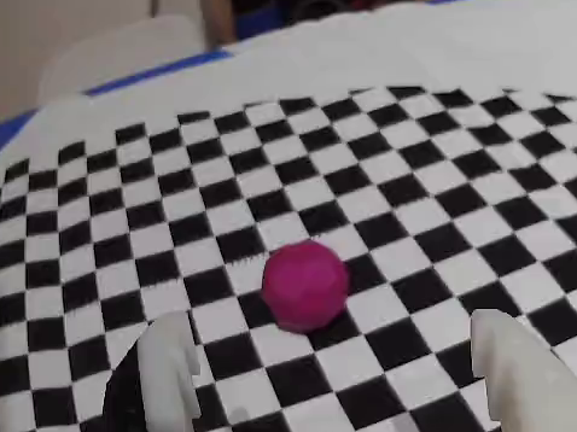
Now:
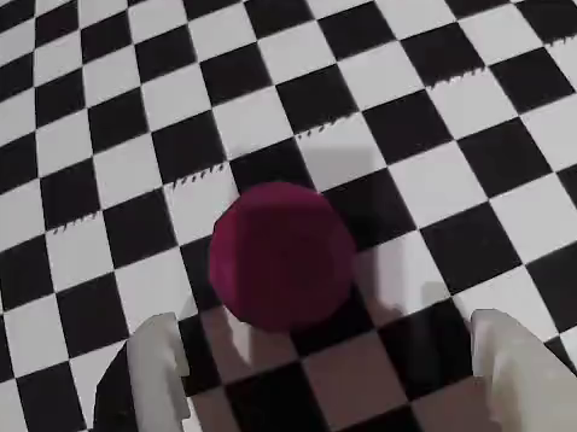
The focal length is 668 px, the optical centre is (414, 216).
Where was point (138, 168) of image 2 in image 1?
[207, 255]
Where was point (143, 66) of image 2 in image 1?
[206, 200]
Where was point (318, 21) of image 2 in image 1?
[323, 176]
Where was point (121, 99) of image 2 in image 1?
[191, 218]
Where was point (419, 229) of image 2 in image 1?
[389, 283]
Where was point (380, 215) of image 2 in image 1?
[365, 276]
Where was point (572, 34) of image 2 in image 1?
[488, 173]
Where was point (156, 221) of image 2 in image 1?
[221, 282]
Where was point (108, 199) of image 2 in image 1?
[185, 271]
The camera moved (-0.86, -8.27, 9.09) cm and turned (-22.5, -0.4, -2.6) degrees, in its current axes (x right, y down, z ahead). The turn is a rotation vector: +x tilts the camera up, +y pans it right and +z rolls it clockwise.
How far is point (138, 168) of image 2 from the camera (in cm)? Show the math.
Same point in image 1: (207, 255)
Lens distortion: too large to triangulate
Depth ≈ 17.7 cm
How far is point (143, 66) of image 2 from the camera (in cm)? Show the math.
Same point in image 1: (206, 200)
Lens distortion: too large to triangulate
Depth ≈ 19.5 cm
